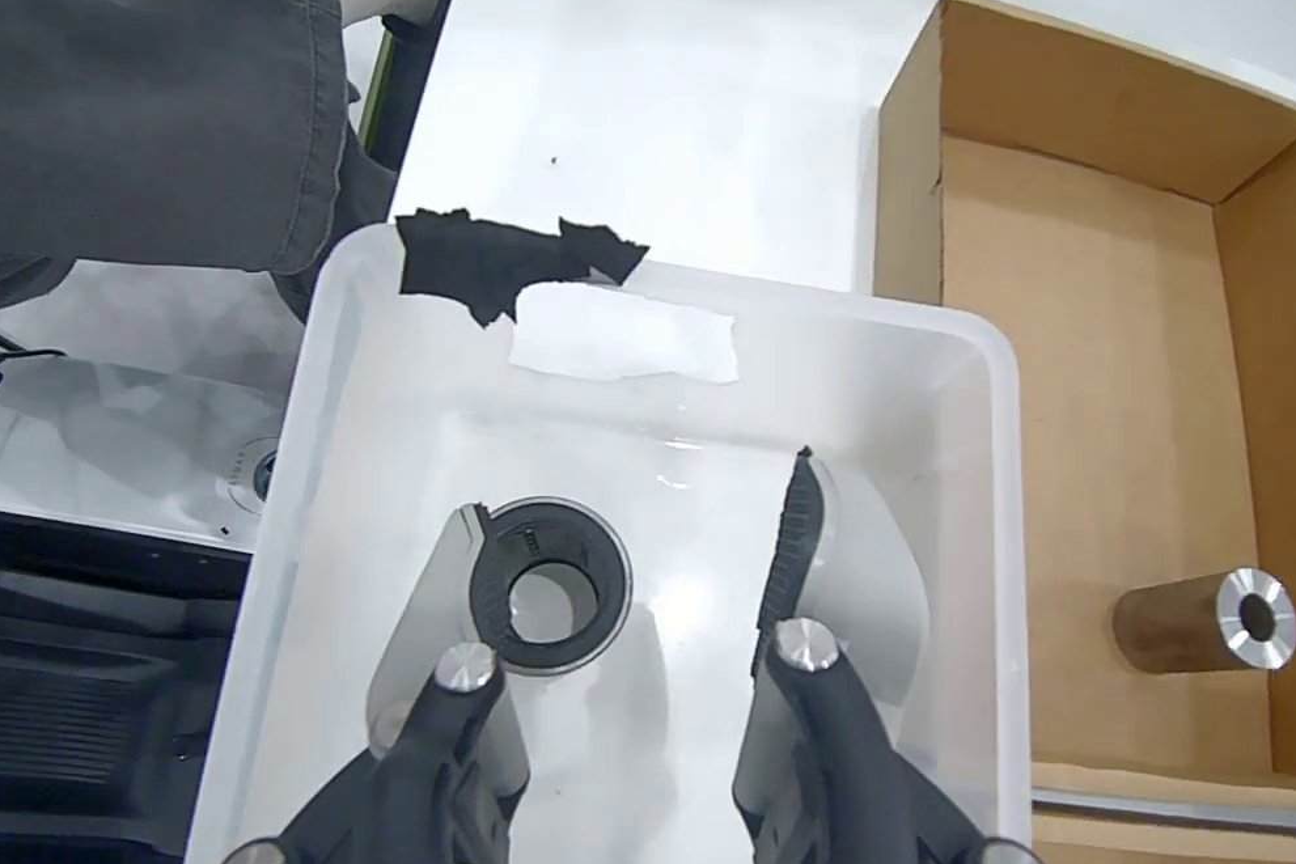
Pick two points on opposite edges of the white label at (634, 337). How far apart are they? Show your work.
Actual size ~ 7.1 cm
Opposite edges: (515, 323), (735, 349)
Size in pixels = sqrt((735 - 515)**2 + (349 - 323)**2) = 222 px
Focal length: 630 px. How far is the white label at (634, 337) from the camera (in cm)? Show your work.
Depth = focal length * actual size / size in pixels = 630 * 7.1 / 222 = 20.1 cm
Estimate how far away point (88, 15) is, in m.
0.235
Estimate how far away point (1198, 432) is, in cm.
29.7
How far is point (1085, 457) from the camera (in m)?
0.286
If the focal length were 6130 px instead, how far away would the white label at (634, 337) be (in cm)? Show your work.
Depth = focal length * actual size / size in pixels = 6130 * 7.1 / 222 = 196.0 cm
